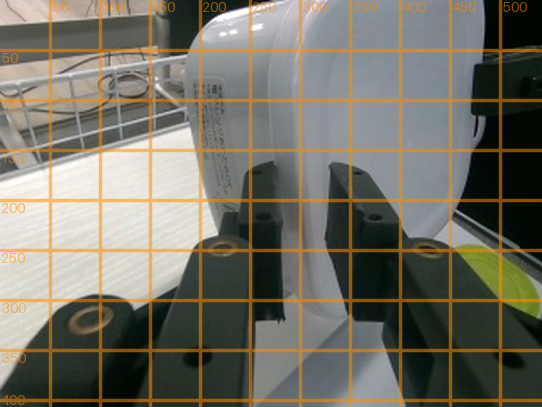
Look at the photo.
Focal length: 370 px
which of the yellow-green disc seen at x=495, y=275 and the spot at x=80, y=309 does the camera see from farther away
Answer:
For the yellow-green disc seen at x=495, y=275 versus the spot at x=80, y=309, the deeper object is the yellow-green disc seen at x=495, y=275.
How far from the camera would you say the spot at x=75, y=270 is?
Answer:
Looking through the camera, the spot at x=75, y=270 is about 39.6 cm away.
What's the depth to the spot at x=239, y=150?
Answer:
The spot at x=239, y=150 appears at a camera distance of 15.8 cm.
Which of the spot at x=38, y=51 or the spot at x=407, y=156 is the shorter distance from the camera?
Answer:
Out of the spot at x=38, y=51 and the spot at x=407, y=156, closest to the camera is the spot at x=407, y=156.
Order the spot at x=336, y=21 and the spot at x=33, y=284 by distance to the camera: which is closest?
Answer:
Of the spot at x=336, y=21 and the spot at x=33, y=284, the camera is closer to the spot at x=336, y=21.
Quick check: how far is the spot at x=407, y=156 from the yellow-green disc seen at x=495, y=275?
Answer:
The straight-line distance between the spot at x=407, y=156 and the yellow-green disc seen at x=495, y=275 is 33.0 cm.
